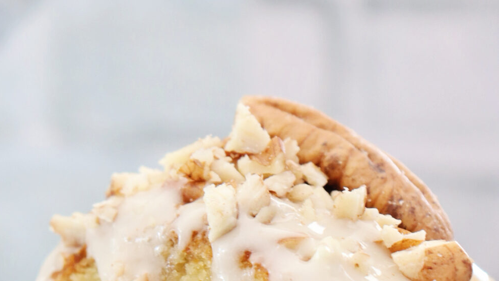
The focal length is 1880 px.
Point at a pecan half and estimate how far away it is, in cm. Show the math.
Position in the image: (355, 164)
Edge pixels: (248, 97), (451, 232)
Size in pixels = sqrt((451 - 248)^2 + (232 - 97)^2) = 244 px
Physical size ≈ 2.8 cm
Depth = focal length * physical size / size in pixels = 1880 * 2.8 / 244 = 21.6 cm
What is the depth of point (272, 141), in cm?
21.7
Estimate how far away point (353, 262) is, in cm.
20.3
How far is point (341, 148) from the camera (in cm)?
21.8
